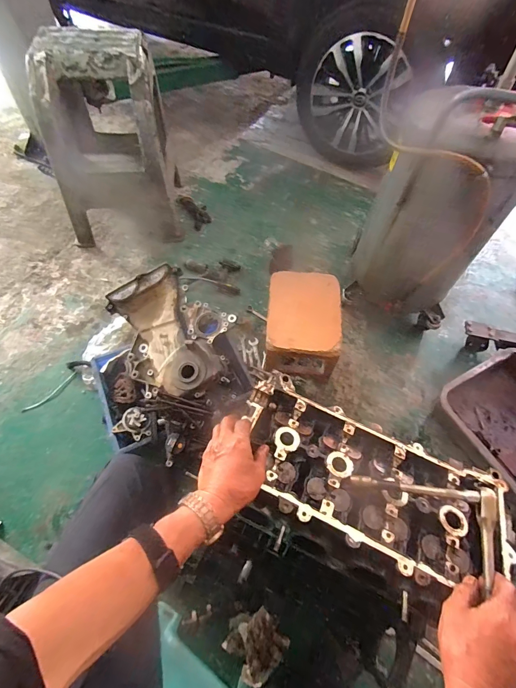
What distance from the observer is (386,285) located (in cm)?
106.9

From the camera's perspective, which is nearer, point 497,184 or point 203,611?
point 203,611

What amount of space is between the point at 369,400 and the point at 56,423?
3.243 ft

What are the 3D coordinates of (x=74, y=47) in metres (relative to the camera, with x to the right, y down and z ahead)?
(-0.561, -0.908, 1.026)

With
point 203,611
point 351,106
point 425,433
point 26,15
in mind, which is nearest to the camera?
point 203,611

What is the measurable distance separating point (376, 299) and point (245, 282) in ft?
1.595

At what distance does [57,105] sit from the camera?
1.051 metres

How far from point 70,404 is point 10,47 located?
135.3 cm

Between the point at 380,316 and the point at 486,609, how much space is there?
0.841 metres

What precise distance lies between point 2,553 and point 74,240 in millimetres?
1097

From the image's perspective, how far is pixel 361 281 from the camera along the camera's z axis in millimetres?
1151

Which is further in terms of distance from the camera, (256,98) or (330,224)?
(256,98)

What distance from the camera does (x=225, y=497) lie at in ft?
1.353

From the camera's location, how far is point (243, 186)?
5.372ft

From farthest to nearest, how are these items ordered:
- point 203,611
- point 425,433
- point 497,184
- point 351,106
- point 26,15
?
1. point 351,106
2. point 26,15
3. point 425,433
4. point 497,184
5. point 203,611

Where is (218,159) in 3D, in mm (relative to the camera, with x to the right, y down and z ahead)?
(-195, -916, 1663)

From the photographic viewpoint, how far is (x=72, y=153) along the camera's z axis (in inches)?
45.84

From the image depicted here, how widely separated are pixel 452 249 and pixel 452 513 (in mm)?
777

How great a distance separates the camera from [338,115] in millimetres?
1583

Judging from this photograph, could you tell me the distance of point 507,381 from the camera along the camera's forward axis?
1.119 m

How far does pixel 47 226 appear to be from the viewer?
143.3 cm

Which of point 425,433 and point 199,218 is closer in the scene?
point 425,433

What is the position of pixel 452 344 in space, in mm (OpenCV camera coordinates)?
(636, 1, 1095)
